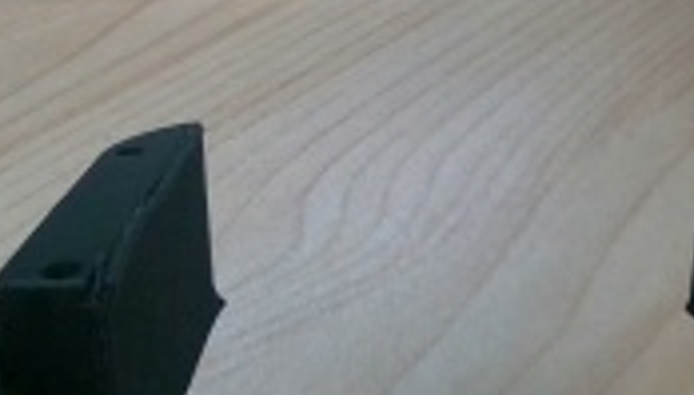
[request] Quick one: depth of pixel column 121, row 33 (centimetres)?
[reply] 19.5cm, roughly.
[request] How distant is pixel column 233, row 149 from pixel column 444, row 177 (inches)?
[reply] They're about 1.7in apart.
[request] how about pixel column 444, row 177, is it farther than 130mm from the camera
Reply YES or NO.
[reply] YES.
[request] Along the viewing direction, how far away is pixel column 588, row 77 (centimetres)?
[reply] Roughly 18.8cm.
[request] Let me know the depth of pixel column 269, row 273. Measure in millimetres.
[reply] Estimated at 160mm.
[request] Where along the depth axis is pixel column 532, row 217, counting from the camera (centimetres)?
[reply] I'd estimate 16.7cm.
